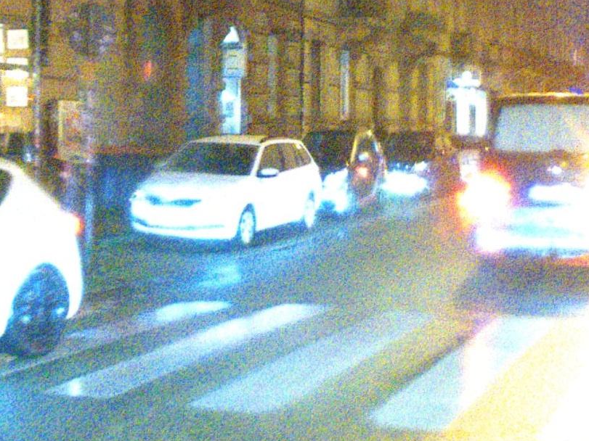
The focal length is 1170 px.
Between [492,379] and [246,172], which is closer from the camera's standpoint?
[492,379]

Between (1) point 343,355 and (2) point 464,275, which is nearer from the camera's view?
(1) point 343,355

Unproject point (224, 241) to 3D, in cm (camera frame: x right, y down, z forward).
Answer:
(-95, 28, 1612)

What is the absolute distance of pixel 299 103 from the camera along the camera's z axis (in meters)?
31.2

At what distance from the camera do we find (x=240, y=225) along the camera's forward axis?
636 inches

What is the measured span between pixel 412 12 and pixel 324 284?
31205mm

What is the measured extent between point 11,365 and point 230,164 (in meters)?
8.86

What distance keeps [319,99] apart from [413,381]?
85.7 ft

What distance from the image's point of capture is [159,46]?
24.5 m

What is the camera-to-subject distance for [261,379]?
750 centimetres

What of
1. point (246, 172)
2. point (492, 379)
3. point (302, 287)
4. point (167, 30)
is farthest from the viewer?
point (167, 30)

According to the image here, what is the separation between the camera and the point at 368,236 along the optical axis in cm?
1699

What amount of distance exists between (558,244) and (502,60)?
41649 millimetres

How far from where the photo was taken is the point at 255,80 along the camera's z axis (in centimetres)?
2788

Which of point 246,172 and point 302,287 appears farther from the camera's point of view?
point 246,172

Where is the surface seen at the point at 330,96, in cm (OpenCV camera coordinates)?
(104, -335, 3327)

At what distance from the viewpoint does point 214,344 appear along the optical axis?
826 cm

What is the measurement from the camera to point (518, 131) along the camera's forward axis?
1225 centimetres

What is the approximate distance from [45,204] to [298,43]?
23.1 m

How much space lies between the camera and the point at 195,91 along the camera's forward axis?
85.0 ft

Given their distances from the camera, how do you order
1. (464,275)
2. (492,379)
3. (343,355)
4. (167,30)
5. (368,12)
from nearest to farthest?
(492,379)
(343,355)
(464,275)
(167,30)
(368,12)

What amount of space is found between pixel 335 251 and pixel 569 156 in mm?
4023

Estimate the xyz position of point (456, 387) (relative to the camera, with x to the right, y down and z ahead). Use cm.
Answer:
(96, 94, 698)
